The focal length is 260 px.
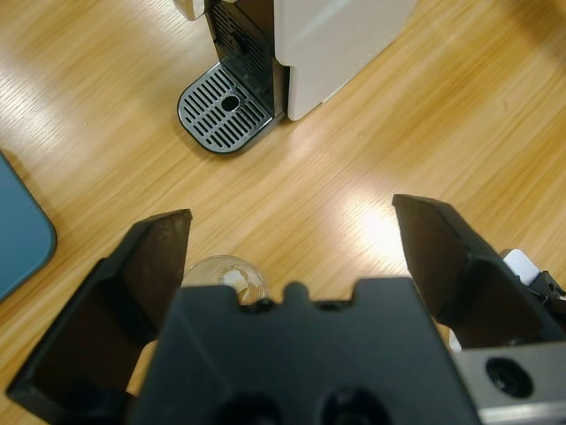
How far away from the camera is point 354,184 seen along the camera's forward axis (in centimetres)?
29.7

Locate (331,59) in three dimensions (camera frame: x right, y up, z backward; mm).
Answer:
(37, 151, -233)

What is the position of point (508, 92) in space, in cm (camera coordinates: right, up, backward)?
(26.9, 16.8, -31.6)

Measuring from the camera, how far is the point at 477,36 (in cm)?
32.1

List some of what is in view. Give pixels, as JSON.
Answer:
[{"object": "glass", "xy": [225, 277]}]

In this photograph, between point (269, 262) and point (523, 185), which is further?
point (523, 185)

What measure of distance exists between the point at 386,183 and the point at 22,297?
410 mm

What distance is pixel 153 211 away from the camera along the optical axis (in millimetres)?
283

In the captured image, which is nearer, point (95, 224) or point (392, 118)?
point (95, 224)

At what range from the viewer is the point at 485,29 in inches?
12.70

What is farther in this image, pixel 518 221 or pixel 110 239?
pixel 518 221

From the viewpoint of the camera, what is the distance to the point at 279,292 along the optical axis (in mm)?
282

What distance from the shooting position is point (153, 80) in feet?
0.970

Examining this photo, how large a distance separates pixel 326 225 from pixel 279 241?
0.055 metres

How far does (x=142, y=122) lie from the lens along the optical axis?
29.1cm

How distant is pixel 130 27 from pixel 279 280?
0.339 metres

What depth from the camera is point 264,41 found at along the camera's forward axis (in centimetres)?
17.8

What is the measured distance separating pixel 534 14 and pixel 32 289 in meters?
0.697
